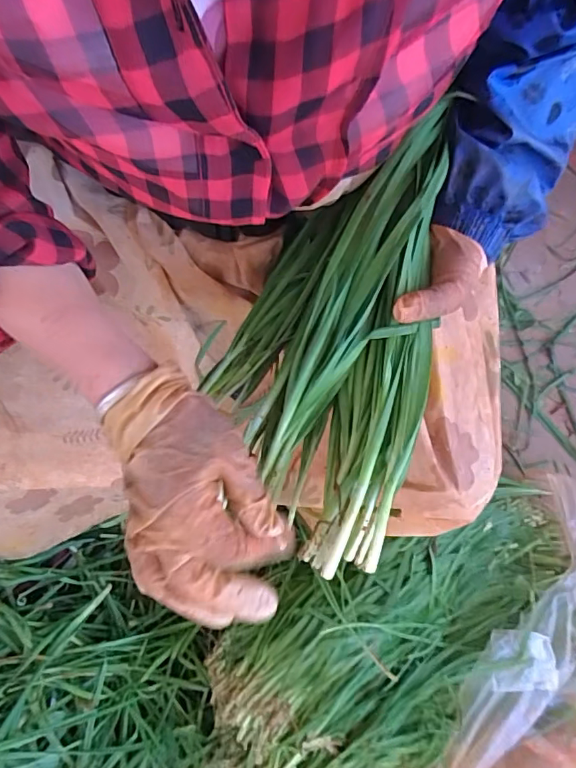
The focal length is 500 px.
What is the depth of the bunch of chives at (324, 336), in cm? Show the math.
Edge pixels: (444, 96), (302, 560)
True size ≈ 32.9 cm
Apparent size = √((444 - 302)² + (560 - 96)²) = 485 px
Distance = focal length · true size / apparent size = 500 · 32.9 / 485 = 33.9 cm
